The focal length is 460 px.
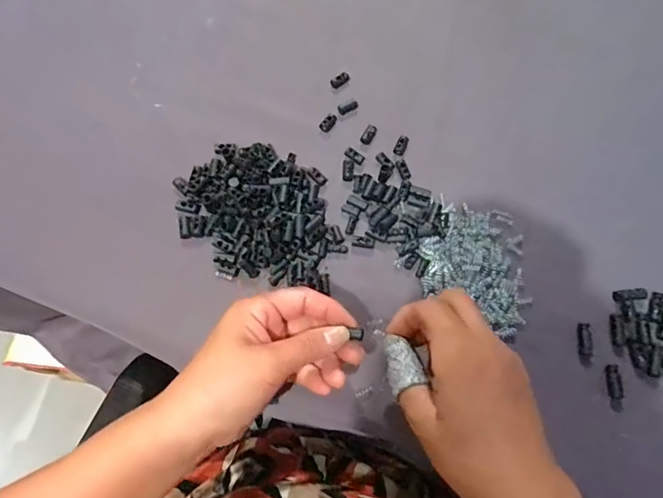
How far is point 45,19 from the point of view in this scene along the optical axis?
0.520 meters

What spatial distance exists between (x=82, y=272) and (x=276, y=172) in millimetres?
395

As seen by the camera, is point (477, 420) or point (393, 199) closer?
point (477, 420)

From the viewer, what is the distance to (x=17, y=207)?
56.7 centimetres

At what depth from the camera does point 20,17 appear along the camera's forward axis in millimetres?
504

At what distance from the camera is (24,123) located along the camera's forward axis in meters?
0.539

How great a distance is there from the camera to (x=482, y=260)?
0.378m

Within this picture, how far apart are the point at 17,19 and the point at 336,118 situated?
0.372 metres

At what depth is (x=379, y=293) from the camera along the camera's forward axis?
0.375 meters

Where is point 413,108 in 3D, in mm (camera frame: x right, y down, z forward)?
(82, -140, 457)

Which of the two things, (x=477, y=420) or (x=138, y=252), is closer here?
(x=477, y=420)

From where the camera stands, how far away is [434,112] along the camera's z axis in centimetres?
46.2

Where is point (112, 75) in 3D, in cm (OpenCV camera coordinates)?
(-27.9, -22.0, 58.7)

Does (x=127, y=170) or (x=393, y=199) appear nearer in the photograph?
(x=393, y=199)

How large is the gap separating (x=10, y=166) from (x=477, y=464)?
1.940 ft

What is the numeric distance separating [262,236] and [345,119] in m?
0.149

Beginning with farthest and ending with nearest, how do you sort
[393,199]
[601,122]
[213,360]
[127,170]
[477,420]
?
[127,170] → [601,122] → [393,199] → [213,360] → [477,420]

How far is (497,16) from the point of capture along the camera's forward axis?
1.609 feet

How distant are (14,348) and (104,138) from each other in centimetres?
40.9

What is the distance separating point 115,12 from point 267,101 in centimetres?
26.9

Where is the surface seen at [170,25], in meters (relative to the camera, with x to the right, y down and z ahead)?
(-0.206, -0.286, 0.594)

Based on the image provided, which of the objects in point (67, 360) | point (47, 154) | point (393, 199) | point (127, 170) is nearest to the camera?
point (393, 199)

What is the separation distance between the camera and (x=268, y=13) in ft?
1.538
